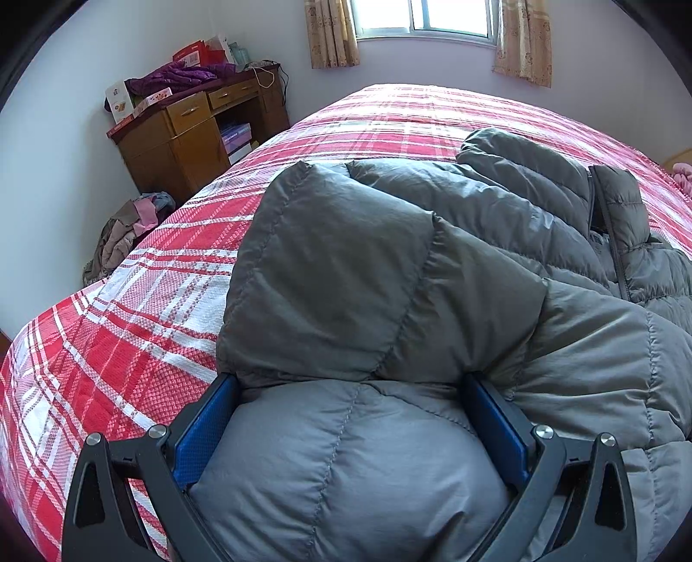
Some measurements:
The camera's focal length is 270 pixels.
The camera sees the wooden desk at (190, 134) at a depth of 95.9 centimeters.
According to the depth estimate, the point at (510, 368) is 9.3 centimeters from the camera.
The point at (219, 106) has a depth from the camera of 106.9 centimeters.
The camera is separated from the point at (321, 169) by 10.5 centimeters.
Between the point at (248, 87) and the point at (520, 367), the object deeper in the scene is the point at (248, 87).
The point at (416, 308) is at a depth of 9.6 centimeters.
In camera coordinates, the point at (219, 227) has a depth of 20.1 centimeters.
